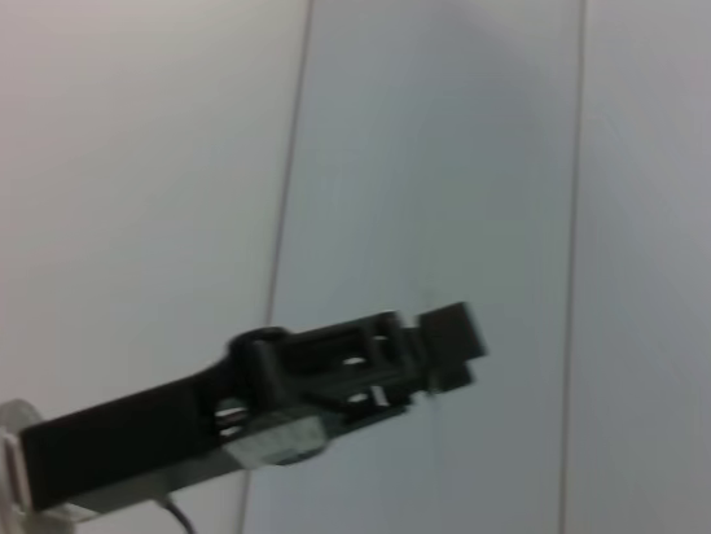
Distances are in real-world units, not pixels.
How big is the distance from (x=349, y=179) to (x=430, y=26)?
0.180m

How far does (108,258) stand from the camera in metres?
0.828

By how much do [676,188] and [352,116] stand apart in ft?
1.373

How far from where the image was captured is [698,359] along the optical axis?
50.9 cm

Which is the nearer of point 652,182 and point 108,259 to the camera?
point 652,182

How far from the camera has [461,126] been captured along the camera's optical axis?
0.736 meters

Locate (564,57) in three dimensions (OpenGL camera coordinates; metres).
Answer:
(0.173, 0.173, -0.655)

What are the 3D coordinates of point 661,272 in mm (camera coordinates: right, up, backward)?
(212, -4, -545)

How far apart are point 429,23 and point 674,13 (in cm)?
27.9

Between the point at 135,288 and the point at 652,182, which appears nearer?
the point at 652,182

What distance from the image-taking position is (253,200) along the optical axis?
0.936 meters

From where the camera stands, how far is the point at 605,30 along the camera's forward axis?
631 millimetres

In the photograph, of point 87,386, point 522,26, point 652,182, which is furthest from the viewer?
point 87,386

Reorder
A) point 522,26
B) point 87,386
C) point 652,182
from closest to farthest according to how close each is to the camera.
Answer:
point 652,182 < point 522,26 < point 87,386

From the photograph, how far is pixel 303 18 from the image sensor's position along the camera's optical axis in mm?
1003

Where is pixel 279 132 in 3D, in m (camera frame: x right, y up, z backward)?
(-0.093, 0.164, -0.965)

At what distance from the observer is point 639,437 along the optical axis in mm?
525

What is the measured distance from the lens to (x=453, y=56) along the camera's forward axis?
2.509 ft

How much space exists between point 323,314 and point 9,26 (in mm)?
427

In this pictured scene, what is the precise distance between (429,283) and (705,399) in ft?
0.933

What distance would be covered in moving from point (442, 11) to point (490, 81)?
12.1 centimetres

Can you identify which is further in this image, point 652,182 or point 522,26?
point 522,26

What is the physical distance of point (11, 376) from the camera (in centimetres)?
75.8
